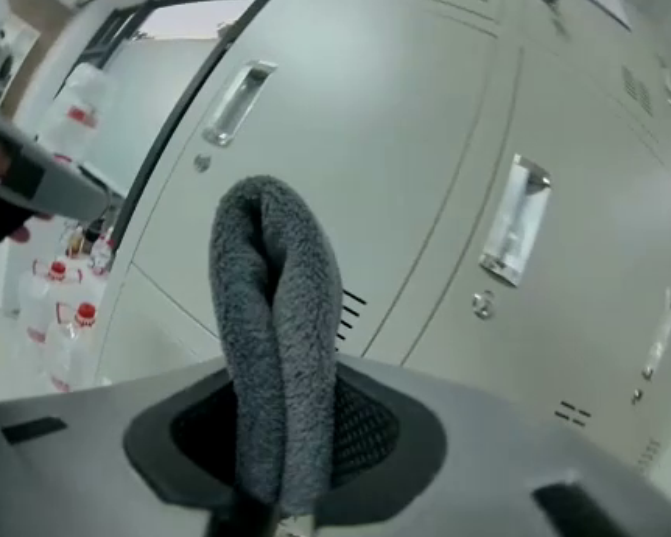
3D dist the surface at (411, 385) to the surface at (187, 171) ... 25.9 centimetres
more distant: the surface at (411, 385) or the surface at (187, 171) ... the surface at (187, 171)
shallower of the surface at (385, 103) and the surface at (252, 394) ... the surface at (252, 394)
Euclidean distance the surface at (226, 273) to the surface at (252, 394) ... 4.2 centimetres
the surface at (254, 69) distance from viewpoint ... 19.2 centimetres
